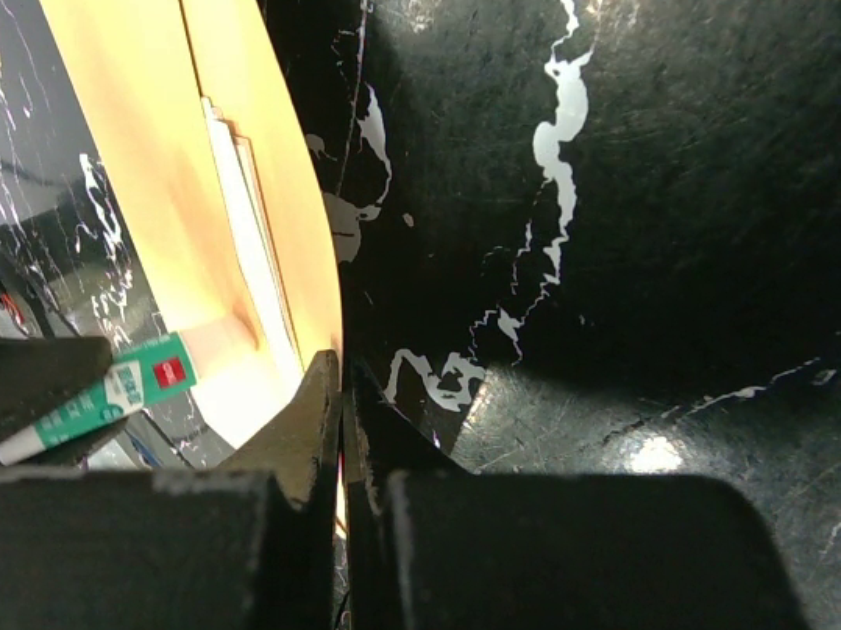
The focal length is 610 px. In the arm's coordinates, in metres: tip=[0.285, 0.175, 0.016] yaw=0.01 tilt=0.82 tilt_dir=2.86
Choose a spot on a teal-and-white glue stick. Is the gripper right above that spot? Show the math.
Teal-and-white glue stick: at (166, 365)
Spot straight below the gripper: (369, 344)
Gap right in the picture ≈ -0.058 m
Gap up in the picture ≈ -0.027 m
Picture right, in the arm's axes = (cos(yaw), sin(yaw)) = (cos(0.01), sin(0.01)) = (1.000, 0.010)
Picture up, in the arm's axes = (-sin(yaw), cos(yaw)) = (-0.010, 1.000)
Move = gap right × picture right + gap up × picture up = -0.058 × (1.000, 0.010) + (-0.027) × (-0.010, 1.000) = (-0.058, -0.028) m
Target = tip + move = (0.285, 0.175) + (-0.058, -0.028) = (0.227, 0.147) m
Distance to move = √((-0.058)² + (-0.028)²) = 0.064 m
Lined up (within 0.02 m)? 0.064 ≥ 0.02, so no
